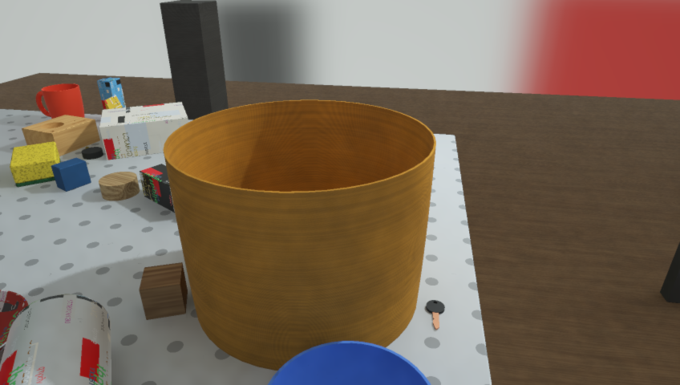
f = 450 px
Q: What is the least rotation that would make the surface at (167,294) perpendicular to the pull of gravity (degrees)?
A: 90
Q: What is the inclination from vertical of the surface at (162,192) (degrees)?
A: 0
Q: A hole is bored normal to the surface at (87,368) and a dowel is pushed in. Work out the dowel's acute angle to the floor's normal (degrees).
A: 48
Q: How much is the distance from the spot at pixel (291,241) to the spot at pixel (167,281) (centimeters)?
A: 18.5
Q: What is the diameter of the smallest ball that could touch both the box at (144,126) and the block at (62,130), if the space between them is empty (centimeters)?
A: 1.7
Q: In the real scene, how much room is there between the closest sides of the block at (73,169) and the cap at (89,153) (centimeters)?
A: 9.1
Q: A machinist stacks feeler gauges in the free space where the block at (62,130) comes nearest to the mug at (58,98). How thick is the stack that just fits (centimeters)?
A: 5.6
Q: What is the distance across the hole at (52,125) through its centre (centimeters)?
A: 4.1
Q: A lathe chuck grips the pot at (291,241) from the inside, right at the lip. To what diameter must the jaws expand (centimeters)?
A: 24.2
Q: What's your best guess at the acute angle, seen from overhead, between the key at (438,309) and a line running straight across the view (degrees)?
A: 90
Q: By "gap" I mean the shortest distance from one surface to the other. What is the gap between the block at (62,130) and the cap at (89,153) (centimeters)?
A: 3.9
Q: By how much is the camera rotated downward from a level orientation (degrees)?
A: 26
